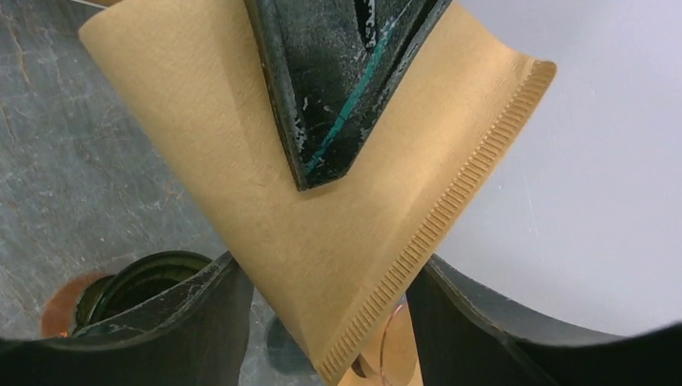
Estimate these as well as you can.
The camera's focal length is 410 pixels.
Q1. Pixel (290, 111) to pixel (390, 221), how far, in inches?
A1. 1.9 in

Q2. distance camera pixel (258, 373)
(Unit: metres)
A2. 0.513 m

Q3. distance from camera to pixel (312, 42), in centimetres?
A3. 8.5 cm

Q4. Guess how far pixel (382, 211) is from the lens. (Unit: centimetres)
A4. 12.1 cm

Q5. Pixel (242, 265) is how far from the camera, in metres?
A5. 0.117 m

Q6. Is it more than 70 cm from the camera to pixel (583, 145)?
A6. no

